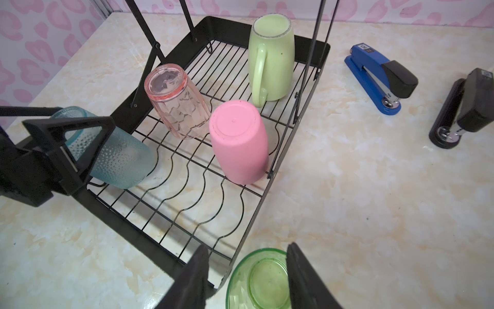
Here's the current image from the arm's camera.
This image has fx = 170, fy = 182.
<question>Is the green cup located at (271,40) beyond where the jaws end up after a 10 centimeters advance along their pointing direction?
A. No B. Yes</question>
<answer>B. Yes</answer>
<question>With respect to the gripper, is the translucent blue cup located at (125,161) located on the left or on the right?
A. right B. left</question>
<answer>B. left</answer>
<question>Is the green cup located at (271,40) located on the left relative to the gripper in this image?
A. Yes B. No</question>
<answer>B. No</answer>
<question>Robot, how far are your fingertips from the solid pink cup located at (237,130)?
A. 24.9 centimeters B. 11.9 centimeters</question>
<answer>B. 11.9 centimeters</answer>
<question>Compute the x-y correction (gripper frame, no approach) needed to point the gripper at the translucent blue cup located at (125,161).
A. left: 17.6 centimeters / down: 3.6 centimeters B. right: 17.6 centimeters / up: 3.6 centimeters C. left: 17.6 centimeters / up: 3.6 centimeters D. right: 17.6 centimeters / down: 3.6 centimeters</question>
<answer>A. left: 17.6 centimeters / down: 3.6 centimeters</answer>
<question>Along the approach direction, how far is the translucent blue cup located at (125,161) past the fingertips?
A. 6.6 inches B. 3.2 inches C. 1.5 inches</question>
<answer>A. 6.6 inches</answer>
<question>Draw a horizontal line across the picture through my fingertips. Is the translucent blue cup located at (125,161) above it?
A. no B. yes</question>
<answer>B. yes</answer>
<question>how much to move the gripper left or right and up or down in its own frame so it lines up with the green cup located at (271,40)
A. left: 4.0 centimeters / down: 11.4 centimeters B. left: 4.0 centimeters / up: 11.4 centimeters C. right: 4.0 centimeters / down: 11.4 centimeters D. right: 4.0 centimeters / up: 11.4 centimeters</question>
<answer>D. right: 4.0 centimeters / up: 11.4 centimeters</answer>
